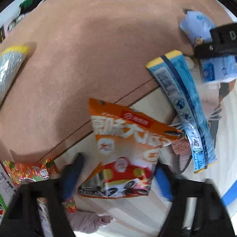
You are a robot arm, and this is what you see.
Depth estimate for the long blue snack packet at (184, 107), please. Roughly 9.7 cm from the viewpoint.
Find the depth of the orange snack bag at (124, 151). Estimated at 7.3 cm.
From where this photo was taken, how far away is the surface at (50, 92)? Somewhere near 9.7 cm.
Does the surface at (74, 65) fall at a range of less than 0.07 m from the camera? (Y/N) N
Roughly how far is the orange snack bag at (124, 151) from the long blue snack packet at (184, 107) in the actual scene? I get 7.4 cm.
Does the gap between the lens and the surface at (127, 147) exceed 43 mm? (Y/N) Y
